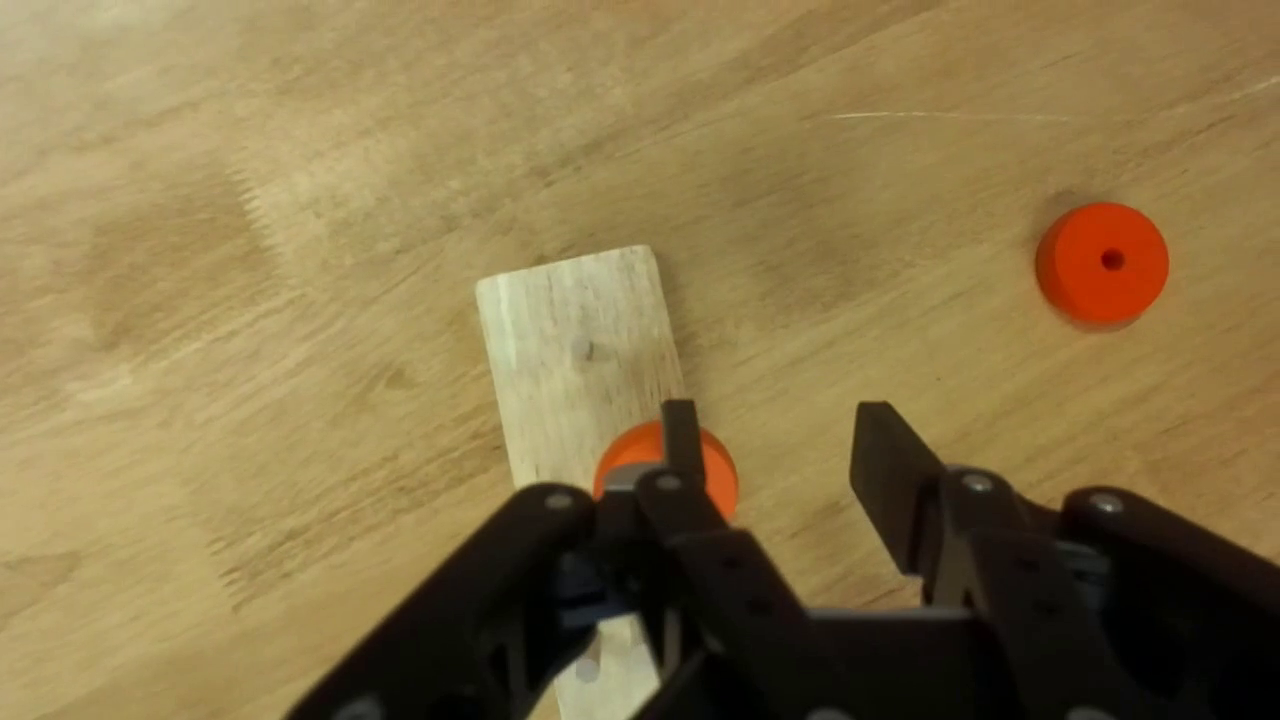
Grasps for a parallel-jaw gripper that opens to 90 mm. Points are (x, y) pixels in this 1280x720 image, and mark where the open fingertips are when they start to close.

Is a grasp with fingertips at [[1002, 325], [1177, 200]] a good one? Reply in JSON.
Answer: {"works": true}

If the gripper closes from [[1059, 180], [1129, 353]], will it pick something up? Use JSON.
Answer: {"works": true}

